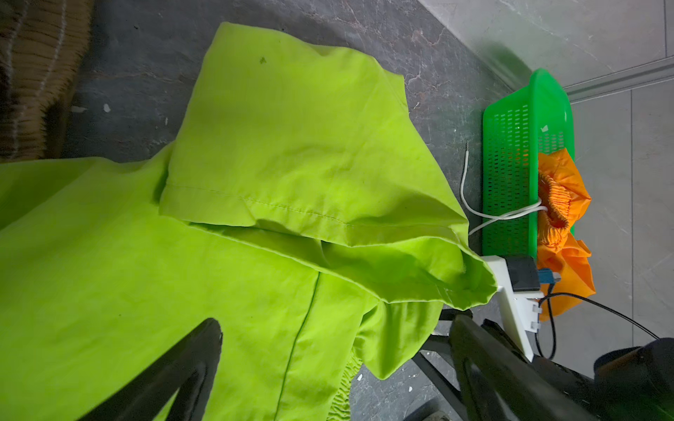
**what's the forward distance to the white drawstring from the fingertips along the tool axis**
27 cm

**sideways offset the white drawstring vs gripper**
30 cm to the right

